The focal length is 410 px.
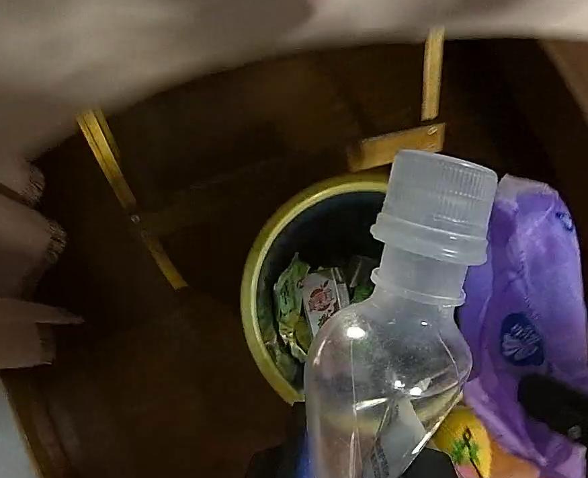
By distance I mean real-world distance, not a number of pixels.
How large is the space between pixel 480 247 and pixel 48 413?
27.87 inches

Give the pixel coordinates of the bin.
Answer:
[257,287]

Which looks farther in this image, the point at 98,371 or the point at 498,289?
the point at 98,371

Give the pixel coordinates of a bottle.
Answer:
(384,354)

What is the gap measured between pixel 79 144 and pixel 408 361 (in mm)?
777

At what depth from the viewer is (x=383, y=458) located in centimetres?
8.2

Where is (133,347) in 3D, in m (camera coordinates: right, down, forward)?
(-0.254, 0.159, 0.603)

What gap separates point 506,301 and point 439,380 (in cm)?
8.4

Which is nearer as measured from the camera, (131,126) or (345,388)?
(345,388)

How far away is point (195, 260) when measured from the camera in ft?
2.112

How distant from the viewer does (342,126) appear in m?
0.718

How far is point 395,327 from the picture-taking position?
0.323 ft

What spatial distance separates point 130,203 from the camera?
1.652ft

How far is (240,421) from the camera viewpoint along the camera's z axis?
0.574m

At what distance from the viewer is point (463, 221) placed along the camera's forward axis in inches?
3.87

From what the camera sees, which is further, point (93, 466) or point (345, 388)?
point (93, 466)

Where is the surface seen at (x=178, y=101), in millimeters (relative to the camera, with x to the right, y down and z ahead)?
(-214, -258, 722)

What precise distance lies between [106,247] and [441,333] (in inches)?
25.67

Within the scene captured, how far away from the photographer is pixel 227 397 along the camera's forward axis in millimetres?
585
